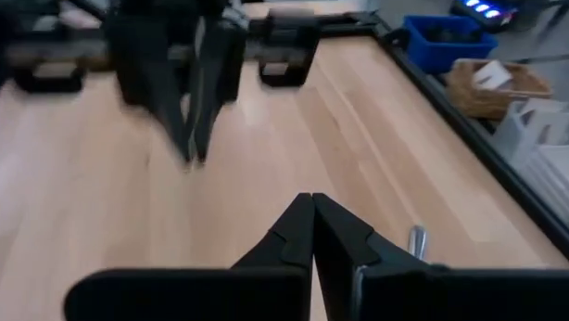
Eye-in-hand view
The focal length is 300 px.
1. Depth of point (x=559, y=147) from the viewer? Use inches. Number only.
51.4
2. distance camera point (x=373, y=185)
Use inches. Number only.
16.4
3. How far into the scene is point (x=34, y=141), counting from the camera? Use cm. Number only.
42.2
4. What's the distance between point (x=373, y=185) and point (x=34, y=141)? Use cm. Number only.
47.8
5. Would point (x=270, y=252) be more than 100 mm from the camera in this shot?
No
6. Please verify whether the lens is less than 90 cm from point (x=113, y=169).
Yes
